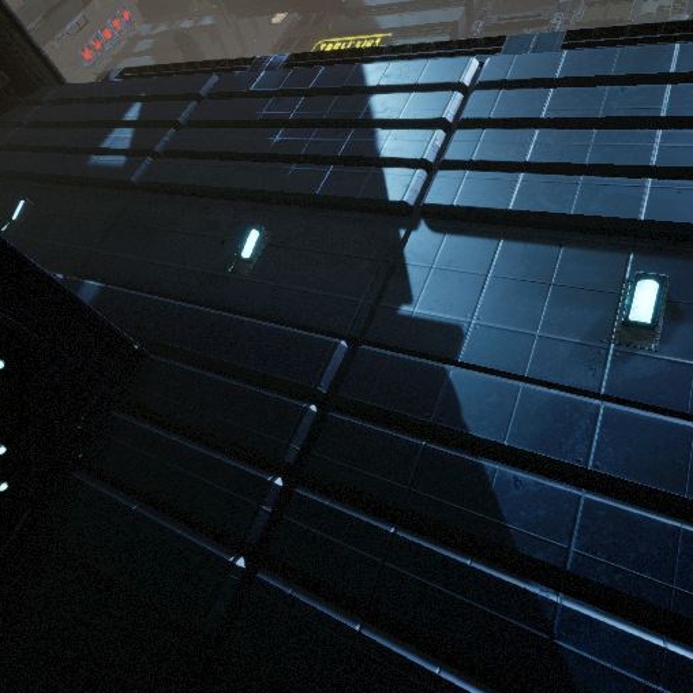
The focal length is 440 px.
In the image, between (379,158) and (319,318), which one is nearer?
(319,318)

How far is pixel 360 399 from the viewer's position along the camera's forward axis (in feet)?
16.7

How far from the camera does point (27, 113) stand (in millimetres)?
12381

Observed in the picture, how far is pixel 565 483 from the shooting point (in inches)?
164

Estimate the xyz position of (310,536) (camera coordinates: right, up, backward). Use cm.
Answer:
(-38, -199, -440)

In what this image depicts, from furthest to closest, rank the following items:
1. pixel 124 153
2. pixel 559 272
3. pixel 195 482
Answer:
pixel 124 153
pixel 559 272
pixel 195 482

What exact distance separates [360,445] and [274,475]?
1072 millimetres

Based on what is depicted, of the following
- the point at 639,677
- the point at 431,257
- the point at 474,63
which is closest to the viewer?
the point at 639,677

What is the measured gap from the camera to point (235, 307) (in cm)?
668

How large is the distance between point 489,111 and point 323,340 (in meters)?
4.64

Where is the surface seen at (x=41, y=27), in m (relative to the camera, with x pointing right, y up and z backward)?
(-21.10, 21.83, -30.76)

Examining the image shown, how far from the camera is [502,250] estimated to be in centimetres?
595

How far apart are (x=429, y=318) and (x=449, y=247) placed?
120 centimetres

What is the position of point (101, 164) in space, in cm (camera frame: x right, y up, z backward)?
(-543, 398, -971)

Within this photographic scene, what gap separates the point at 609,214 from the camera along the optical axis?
555cm

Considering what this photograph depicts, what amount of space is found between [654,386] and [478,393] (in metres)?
1.73

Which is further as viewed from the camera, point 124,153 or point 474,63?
point 124,153

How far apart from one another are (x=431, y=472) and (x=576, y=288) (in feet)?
9.46

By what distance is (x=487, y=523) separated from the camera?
407cm

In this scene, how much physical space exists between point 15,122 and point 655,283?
15736 millimetres

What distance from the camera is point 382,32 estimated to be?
29.6 meters

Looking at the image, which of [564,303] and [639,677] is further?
[564,303]

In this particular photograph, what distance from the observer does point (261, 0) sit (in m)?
36.1
